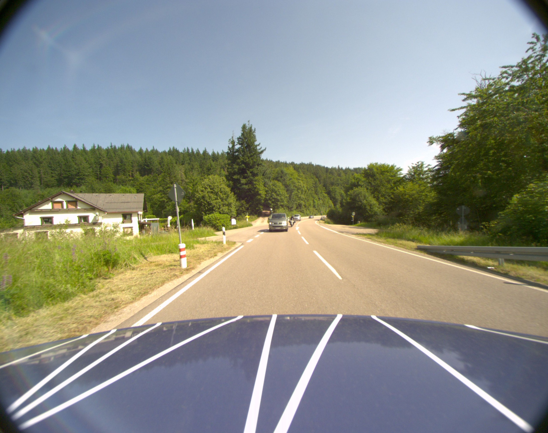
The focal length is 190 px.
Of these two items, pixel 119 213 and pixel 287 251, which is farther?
pixel 119 213

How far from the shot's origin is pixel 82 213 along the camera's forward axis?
34.5 meters

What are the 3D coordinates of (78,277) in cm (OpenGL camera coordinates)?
(-480, -145, -469)

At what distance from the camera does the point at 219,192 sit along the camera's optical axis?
43349 mm

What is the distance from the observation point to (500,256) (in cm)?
519

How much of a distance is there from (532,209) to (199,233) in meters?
21.2

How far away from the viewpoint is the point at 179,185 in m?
70.1

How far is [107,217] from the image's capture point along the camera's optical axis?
36087 millimetres

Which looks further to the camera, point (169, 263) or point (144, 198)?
point (144, 198)

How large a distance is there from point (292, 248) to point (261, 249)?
1.60 m

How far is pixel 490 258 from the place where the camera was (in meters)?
5.36

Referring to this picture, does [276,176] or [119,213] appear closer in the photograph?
[119,213]

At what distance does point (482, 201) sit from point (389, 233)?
10.1m

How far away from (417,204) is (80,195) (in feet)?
223

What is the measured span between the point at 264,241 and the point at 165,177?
69.0 meters

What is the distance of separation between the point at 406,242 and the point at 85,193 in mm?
51870

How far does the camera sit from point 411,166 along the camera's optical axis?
48134mm

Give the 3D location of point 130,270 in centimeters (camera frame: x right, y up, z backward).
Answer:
(-481, -171, -640)

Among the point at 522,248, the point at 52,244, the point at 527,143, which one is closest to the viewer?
the point at 52,244

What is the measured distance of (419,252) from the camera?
26.5 feet

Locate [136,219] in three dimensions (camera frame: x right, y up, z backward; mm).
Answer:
(-27506, -148, -38169)

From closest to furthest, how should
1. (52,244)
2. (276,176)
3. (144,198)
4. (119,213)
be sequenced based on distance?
(52,244)
(119,213)
(144,198)
(276,176)

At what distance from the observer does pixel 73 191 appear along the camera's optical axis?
3691cm
